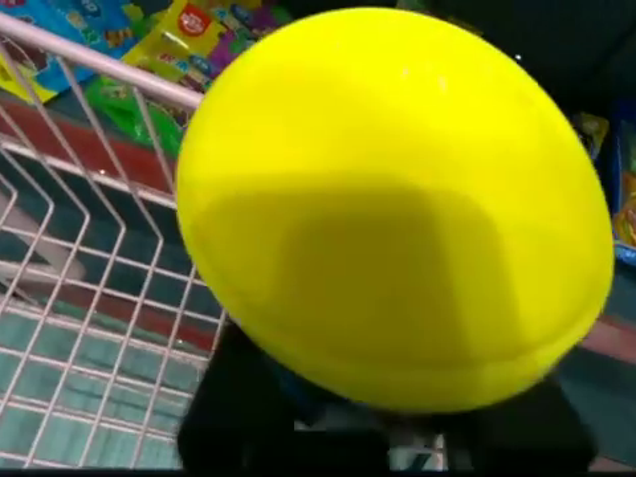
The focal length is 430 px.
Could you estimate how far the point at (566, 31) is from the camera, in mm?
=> 492mm
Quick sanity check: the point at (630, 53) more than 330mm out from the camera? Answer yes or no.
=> yes
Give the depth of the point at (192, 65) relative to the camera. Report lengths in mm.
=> 442mm
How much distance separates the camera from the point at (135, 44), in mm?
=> 441mm
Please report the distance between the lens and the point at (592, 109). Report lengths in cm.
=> 56.7cm
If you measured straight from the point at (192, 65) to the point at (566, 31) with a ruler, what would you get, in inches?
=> 16.4in
